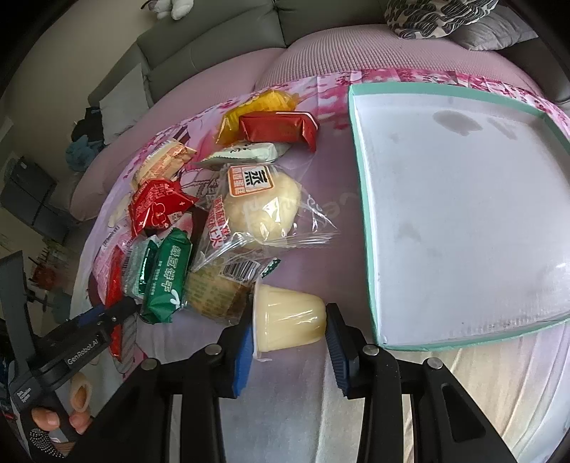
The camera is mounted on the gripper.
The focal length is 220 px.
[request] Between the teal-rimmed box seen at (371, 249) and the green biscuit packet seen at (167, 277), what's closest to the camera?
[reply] teal-rimmed box
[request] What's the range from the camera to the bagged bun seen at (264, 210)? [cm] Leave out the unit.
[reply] 11.9
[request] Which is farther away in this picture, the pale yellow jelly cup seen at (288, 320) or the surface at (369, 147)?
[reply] surface at (369, 147)
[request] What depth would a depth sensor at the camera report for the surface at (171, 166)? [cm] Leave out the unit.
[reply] 24.0
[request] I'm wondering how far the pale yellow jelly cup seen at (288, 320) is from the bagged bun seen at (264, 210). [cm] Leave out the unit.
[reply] 6.0
